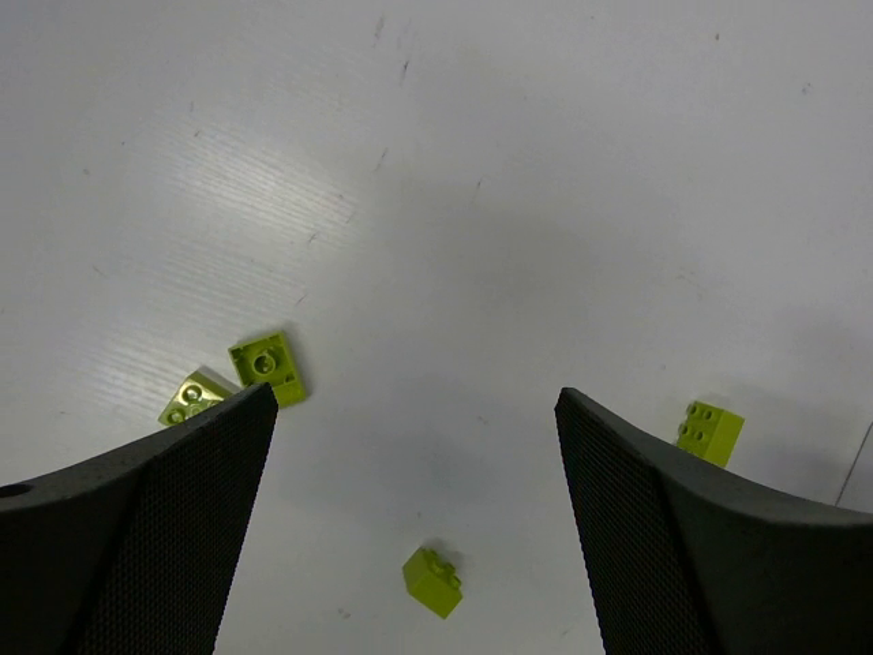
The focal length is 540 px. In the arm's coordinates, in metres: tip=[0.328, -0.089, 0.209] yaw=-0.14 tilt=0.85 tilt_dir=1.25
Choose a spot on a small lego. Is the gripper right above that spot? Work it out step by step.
Small lego: at (433, 580)
Spot straight below the gripper: (364, 343)
Gap right in the image ≈ 0.042 m
Gap up in the image ≈ -0.149 m
Image right, in the arm's axes = (cos(yaw), sin(yaw)) = (cos(-0.14), sin(-0.14)) = (0.990, -0.140)
Image up, in the arm's axes = (-sin(yaw), cos(yaw)) = (0.140, 0.990)
Move = gap right × image right + gap up × image up = 0.042 × (0.990, -0.140) + (-0.149) × (0.140, 0.990) = (0.021, -0.153) m
Target = tip + move = (0.328, -0.089) + (0.021, -0.153) = (0.349, -0.242) m
Distance to move = √(0.021² + (-0.153)²) = 0.154 m
Lined up (within 0.02 m)? 0.154 ≥ 0.02, so no
